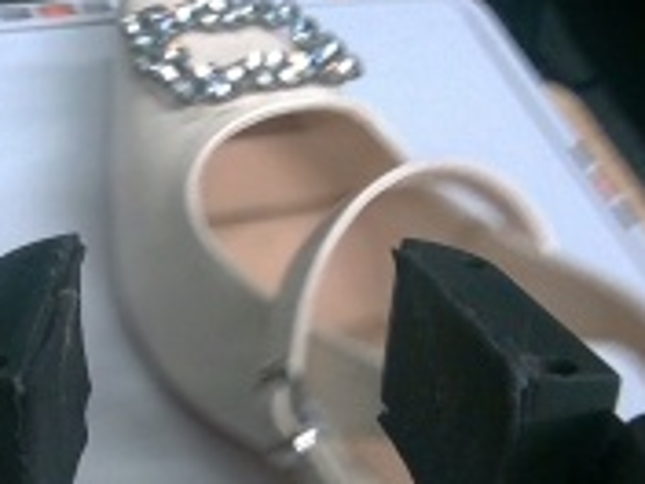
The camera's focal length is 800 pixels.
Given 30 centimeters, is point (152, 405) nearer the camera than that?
Yep

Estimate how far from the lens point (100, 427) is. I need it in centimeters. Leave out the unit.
17.8

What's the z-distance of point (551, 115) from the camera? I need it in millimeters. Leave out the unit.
313

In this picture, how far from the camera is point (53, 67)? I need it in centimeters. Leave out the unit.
22.3

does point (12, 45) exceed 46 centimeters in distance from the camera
Nope

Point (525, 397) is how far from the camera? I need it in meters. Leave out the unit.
0.076

